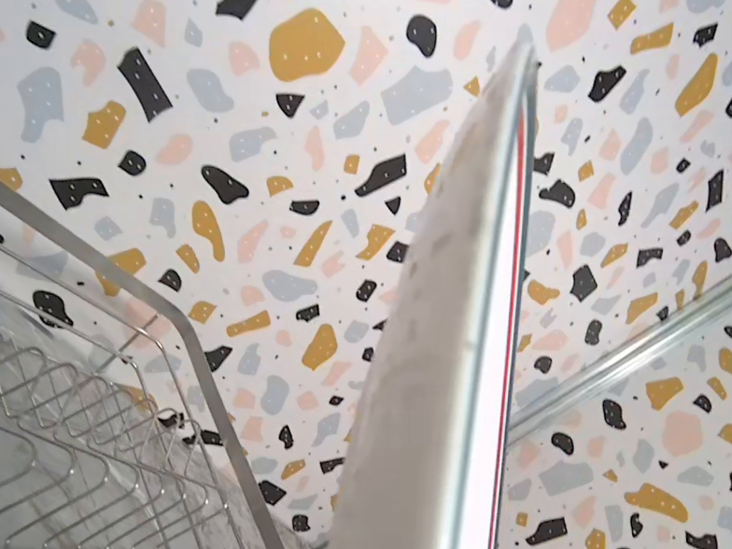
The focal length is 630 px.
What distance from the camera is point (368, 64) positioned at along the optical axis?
58.8 cm

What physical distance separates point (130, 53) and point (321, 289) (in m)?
0.300

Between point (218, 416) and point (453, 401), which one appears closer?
point (453, 401)

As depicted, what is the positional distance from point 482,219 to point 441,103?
0.571 metres

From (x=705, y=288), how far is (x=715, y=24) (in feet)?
1.271

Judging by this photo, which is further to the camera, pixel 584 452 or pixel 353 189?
pixel 584 452

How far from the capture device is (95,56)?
0.499 m

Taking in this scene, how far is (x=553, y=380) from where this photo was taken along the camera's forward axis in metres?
0.948

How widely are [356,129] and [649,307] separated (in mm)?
557

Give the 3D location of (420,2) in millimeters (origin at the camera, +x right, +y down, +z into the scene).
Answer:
(45, -215, 574)

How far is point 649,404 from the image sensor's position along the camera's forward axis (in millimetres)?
921

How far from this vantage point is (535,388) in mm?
943

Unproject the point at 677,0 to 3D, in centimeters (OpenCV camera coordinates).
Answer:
(30.6, -24.8, 67.4)

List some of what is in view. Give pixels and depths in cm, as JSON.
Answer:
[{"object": "held plate", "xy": [415, 388], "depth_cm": 8.0}]

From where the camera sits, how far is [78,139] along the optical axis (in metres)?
0.526

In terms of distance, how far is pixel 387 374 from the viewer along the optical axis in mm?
88

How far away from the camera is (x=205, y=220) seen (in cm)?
60.7

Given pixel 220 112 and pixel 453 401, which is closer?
pixel 453 401
